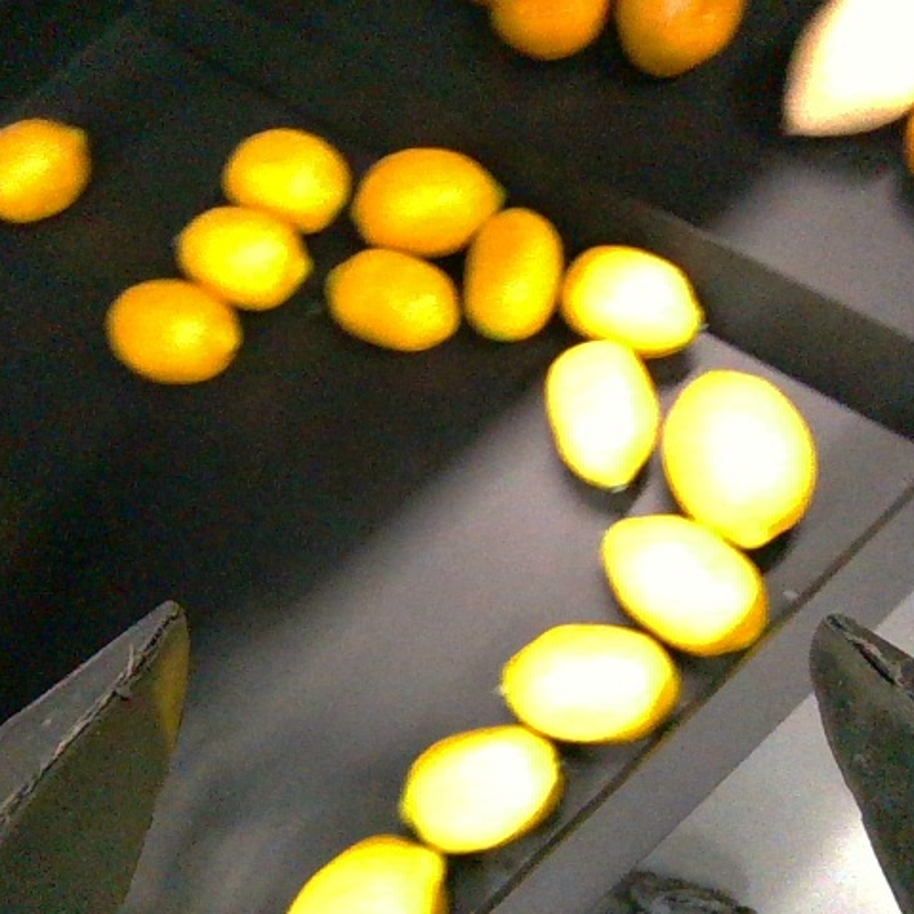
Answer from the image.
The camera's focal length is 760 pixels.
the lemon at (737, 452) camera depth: 34 cm
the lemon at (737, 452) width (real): 8 cm
